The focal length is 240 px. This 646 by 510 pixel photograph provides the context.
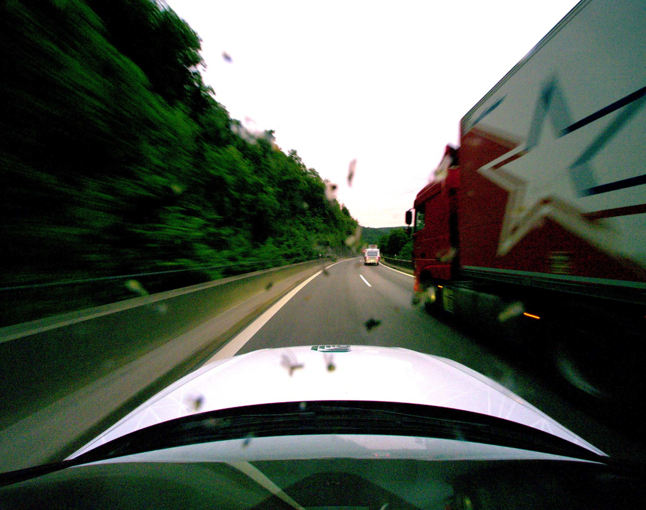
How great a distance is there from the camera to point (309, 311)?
6.48 meters

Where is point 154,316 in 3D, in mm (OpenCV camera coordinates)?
(-2563, 915, 3572)

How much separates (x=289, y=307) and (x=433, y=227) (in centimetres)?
437

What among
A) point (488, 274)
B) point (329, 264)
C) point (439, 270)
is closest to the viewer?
point (488, 274)

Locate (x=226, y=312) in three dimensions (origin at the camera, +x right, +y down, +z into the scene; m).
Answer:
(-2.42, 1.39, 5.79)

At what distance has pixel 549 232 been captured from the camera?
2.65 meters

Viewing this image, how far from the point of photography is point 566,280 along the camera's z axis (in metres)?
2.45

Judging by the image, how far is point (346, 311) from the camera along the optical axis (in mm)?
6465

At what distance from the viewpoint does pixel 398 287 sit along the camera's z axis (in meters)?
11.2

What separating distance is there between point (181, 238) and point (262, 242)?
884 inches

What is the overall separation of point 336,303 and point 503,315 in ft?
15.3

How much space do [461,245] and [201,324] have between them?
5.19 metres

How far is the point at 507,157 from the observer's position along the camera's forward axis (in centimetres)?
327

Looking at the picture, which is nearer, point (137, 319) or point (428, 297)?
point (137, 319)

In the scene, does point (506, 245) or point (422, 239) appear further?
point (422, 239)

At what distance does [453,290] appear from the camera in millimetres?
4810

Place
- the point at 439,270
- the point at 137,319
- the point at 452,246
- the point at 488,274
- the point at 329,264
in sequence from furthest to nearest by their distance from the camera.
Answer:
the point at 329,264, the point at 439,270, the point at 452,246, the point at 488,274, the point at 137,319

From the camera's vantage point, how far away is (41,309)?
293 inches

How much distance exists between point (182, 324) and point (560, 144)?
18.9 feet

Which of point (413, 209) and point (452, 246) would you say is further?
point (413, 209)

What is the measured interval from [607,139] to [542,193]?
701 mm

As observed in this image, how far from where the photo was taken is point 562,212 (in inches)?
98.2

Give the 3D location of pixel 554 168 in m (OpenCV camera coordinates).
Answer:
(2.43, -0.90, 2.59)
